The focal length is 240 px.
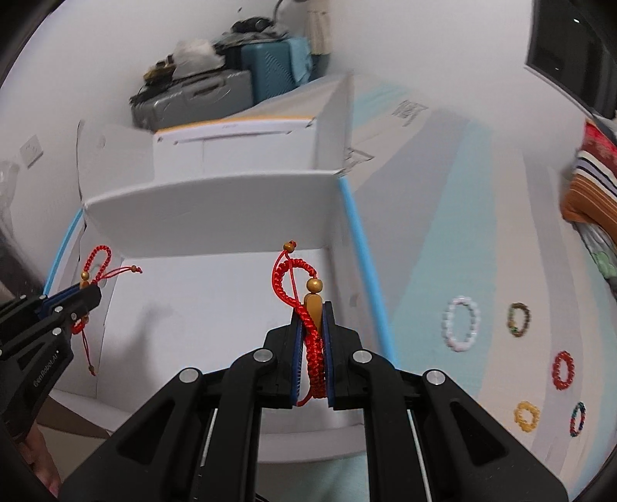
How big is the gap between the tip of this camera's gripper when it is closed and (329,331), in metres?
0.037

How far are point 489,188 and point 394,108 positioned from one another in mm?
493

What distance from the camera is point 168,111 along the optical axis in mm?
535

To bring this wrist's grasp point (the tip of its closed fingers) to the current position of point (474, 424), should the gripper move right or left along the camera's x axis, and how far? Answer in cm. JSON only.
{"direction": "right", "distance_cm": 4.3}

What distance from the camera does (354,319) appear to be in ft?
0.640

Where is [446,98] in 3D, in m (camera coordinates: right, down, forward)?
(0.601, -0.701, 0.799)

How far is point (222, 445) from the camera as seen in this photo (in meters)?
0.039

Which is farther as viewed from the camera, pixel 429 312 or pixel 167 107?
pixel 167 107

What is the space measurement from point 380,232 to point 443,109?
35.31 inches

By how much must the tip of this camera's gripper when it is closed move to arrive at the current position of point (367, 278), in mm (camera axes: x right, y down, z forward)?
(35, -18, 30)

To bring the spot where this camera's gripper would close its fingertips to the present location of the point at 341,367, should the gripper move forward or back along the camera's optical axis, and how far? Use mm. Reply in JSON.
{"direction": "back", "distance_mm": 56}

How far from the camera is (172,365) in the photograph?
0.208m

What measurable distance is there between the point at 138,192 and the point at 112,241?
0.385 feet

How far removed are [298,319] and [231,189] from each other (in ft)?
0.572

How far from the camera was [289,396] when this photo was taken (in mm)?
62

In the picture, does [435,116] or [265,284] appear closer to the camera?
[265,284]

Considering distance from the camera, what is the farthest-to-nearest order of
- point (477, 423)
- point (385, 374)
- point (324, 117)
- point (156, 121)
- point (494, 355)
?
point (156, 121) → point (324, 117) → point (494, 355) → point (385, 374) → point (477, 423)

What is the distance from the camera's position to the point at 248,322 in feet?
0.815

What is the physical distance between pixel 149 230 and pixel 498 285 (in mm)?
513

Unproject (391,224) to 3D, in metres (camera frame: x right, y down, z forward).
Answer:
(0.122, -0.043, 0.363)

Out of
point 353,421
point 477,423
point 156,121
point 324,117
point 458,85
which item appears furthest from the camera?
point 458,85

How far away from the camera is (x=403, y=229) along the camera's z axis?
357mm

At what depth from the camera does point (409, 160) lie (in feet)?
1.716

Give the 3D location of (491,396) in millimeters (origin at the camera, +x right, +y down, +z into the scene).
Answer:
(214, 176, 188)

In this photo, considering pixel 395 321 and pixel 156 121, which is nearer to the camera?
pixel 395 321

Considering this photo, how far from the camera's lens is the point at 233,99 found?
72.7 cm

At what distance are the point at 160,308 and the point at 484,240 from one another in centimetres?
53.0
